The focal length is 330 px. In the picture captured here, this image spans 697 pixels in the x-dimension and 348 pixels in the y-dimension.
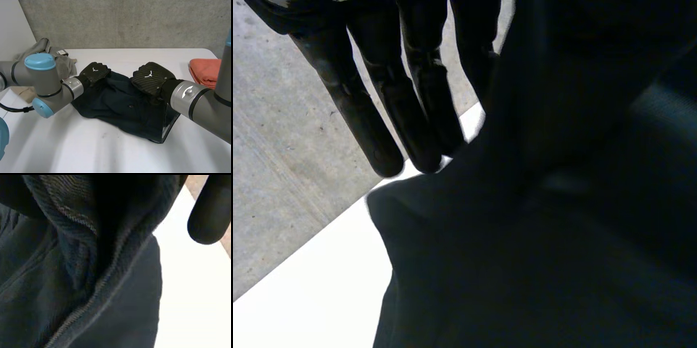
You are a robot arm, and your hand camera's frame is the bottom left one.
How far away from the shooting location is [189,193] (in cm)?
81.2

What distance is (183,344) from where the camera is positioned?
0.44 meters

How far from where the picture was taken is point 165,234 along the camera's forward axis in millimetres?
585

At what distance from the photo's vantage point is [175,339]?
436 millimetres

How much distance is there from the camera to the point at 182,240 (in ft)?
2.04

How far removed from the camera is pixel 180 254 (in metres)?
0.58

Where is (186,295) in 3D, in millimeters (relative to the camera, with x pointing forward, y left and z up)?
(517, -110, -52)

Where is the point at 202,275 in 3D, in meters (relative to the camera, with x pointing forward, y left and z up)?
(0.594, -0.156, -0.024)

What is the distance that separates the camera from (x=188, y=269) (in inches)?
22.39

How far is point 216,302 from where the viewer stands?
0.57 metres

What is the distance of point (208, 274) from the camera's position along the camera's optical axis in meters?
0.61
